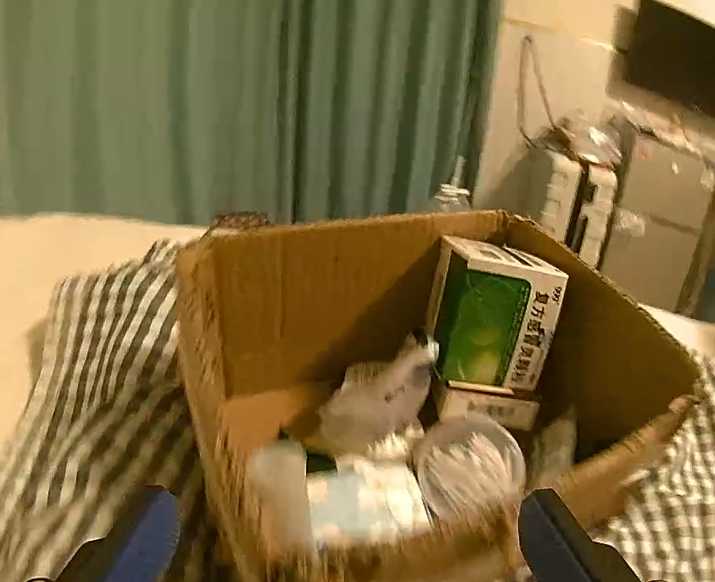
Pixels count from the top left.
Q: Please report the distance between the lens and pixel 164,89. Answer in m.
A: ~1.187m
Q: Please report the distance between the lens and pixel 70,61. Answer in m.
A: ~0.823m
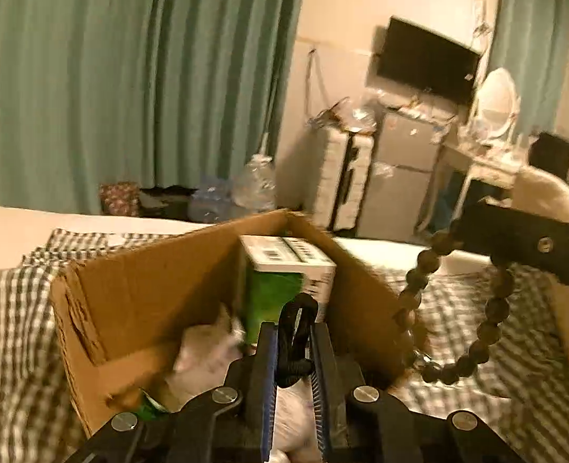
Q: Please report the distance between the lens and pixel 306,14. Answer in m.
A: ~1.716m
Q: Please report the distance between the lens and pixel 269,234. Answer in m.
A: ~0.378m
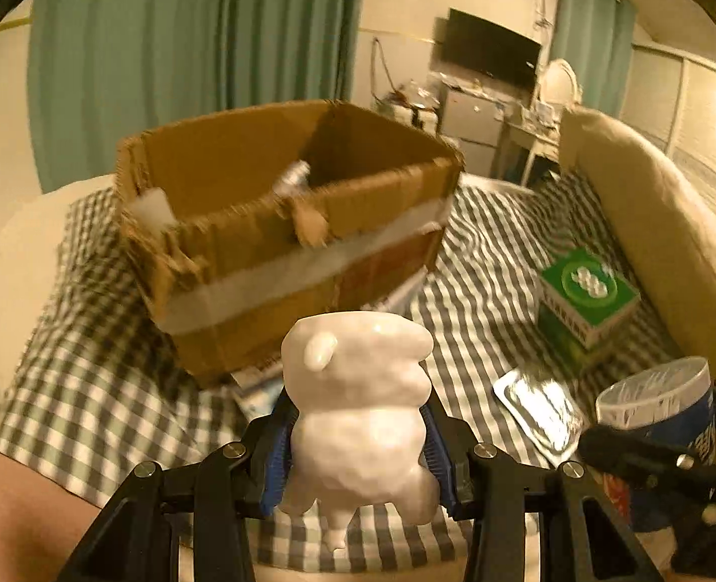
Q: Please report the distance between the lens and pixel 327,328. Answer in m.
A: ~0.084m
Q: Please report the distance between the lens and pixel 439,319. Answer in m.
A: ~0.291m
